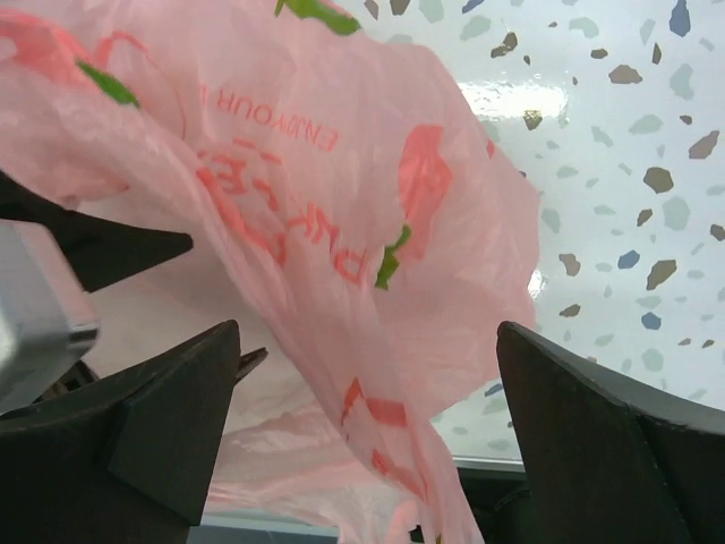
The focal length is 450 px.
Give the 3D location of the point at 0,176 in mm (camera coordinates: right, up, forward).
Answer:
(-146, 40, 173)

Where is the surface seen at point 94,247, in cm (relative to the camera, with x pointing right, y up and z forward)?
(-13.7, 1.6, 21.8)

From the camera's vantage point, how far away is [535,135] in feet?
0.99

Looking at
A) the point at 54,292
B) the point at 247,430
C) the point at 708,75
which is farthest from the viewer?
the point at 247,430

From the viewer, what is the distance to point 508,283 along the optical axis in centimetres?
30.2

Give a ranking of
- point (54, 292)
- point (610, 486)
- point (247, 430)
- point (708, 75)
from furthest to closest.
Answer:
point (247, 430)
point (708, 75)
point (54, 292)
point (610, 486)

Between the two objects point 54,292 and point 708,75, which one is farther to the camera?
point 708,75

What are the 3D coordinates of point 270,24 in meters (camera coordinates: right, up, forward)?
(-0.064, 0.160, 0.278)

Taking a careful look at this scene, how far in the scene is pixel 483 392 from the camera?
351mm

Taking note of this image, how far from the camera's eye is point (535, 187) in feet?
1.02

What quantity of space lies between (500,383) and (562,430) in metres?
0.25

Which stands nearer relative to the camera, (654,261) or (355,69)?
(355,69)

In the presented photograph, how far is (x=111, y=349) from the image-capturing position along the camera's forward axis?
1.196 ft

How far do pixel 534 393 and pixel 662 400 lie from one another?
3.9 centimetres

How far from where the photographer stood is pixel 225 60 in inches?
10.76

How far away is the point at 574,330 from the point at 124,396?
0.32m

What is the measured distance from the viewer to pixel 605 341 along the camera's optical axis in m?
0.33

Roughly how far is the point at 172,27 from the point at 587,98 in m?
0.27

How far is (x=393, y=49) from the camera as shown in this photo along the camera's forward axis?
0.965 feet

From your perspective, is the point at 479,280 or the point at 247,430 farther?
the point at 247,430

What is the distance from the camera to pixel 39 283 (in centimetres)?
11.0

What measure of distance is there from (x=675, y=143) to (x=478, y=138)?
0.13 metres
